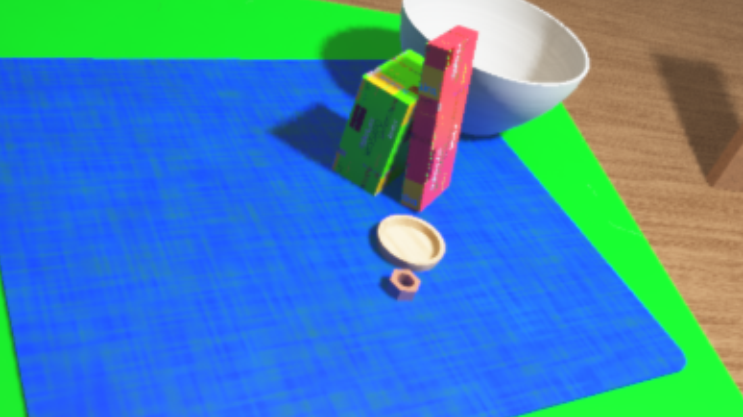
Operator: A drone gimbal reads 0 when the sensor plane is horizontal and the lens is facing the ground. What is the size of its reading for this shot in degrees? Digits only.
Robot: 52
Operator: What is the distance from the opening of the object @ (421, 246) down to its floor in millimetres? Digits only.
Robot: 7
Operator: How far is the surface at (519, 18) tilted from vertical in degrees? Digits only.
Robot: 13
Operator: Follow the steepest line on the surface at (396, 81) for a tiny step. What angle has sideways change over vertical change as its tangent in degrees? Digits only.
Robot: 90
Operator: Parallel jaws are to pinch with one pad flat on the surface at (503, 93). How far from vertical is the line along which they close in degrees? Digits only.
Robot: 78
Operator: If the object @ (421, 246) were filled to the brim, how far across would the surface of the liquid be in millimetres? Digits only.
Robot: 44
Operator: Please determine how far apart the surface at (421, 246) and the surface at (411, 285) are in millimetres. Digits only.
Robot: 46
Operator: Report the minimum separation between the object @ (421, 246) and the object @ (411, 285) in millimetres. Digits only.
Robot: 9
